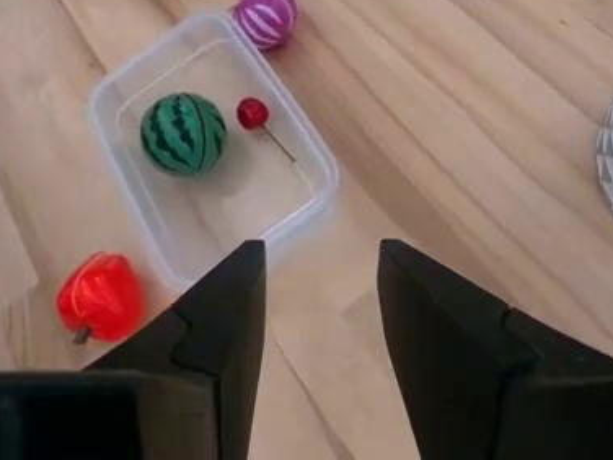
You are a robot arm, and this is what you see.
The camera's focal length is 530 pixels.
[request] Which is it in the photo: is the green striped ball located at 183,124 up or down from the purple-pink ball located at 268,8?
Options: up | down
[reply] down
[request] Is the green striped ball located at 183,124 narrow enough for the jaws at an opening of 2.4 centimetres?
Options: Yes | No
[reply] No
